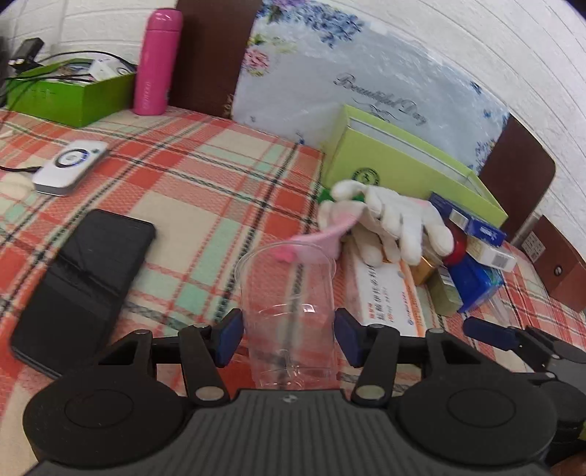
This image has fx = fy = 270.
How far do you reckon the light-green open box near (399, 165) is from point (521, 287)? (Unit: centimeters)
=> 35.0cm
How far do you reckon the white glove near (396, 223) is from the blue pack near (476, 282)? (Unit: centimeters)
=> 13.4cm
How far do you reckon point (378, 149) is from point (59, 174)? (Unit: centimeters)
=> 35.5cm
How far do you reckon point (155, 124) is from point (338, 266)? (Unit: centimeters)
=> 33.7cm
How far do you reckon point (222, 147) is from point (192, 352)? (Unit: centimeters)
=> 32.2cm
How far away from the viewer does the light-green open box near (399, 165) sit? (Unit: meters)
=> 0.304m
